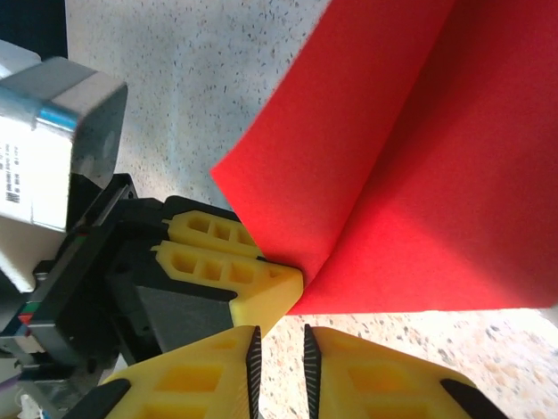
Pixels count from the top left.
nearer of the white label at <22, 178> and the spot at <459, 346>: white label at <22, 178>
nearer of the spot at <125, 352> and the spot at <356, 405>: spot at <356, 405>
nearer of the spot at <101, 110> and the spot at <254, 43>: spot at <101, 110>
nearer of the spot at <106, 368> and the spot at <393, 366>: spot at <393, 366>
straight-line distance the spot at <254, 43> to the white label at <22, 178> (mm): 133
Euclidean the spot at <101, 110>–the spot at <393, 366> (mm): 101
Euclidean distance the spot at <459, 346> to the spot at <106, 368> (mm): 133
